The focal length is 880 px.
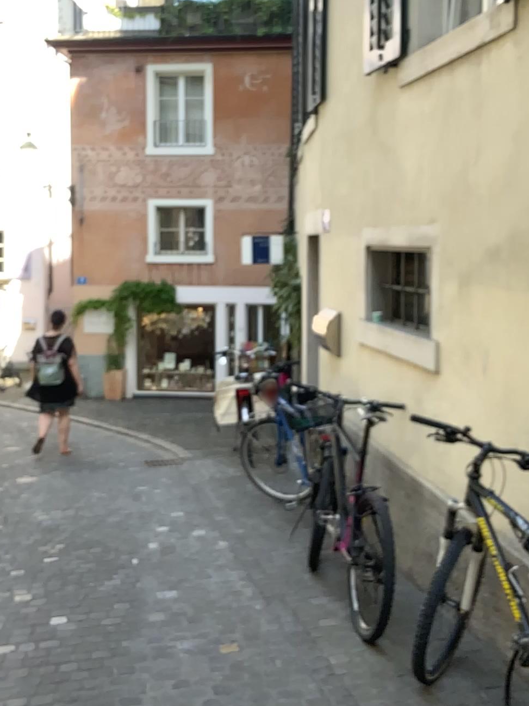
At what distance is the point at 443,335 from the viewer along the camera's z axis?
4396 mm

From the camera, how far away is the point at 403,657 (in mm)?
3871

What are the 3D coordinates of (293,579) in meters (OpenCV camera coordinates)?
(0.16, 1.24, 4.95)

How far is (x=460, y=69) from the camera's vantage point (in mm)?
4071

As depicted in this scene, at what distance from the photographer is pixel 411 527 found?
15.8ft

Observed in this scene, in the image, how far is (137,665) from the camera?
3872mm

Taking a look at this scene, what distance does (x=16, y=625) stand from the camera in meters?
4.38

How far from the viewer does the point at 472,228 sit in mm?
4004

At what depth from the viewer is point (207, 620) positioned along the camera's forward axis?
14.3 ft

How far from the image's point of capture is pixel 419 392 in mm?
4737
